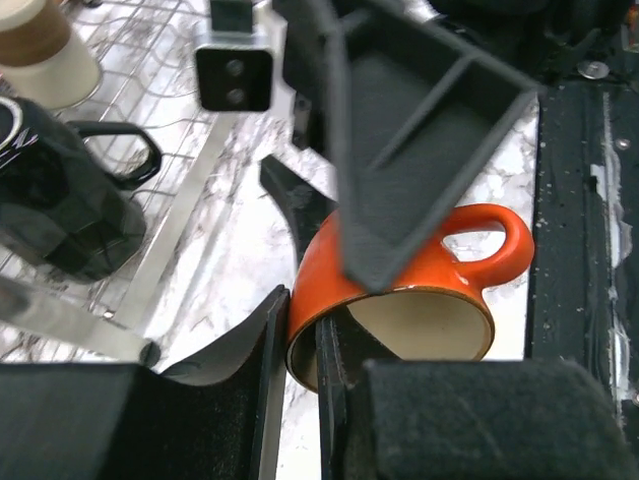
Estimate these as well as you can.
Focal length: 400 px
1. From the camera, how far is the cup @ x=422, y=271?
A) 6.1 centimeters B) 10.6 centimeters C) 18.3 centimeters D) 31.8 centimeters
B
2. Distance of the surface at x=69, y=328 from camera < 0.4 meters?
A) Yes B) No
A
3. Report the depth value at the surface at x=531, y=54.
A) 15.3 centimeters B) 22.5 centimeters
B
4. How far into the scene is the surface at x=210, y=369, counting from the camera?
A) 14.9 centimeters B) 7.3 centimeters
B
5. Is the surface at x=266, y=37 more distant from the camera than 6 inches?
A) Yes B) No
A
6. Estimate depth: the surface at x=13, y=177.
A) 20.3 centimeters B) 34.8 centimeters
A
